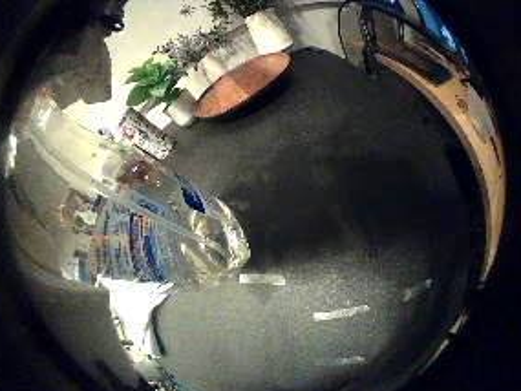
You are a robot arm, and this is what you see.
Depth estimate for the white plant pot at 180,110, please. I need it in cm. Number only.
31.6
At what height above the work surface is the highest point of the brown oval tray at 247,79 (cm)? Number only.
3.6
